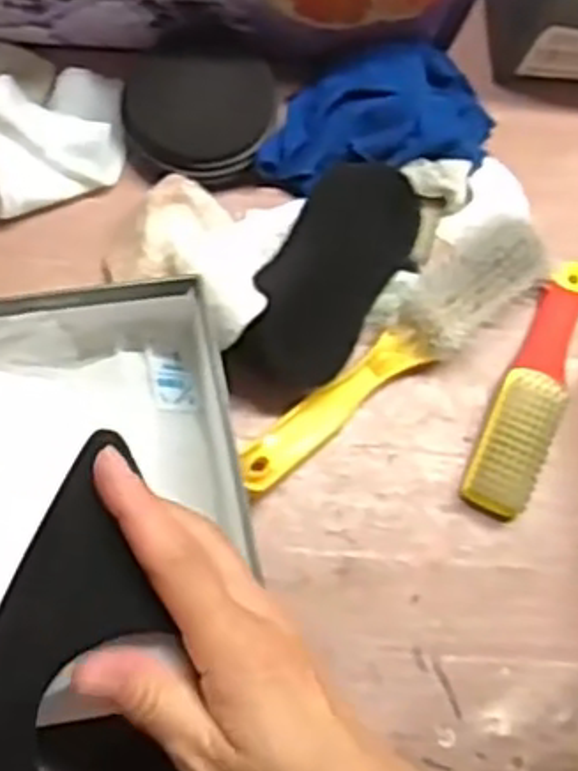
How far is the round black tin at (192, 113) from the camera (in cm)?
61.7
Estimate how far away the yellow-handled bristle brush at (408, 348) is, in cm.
57.4
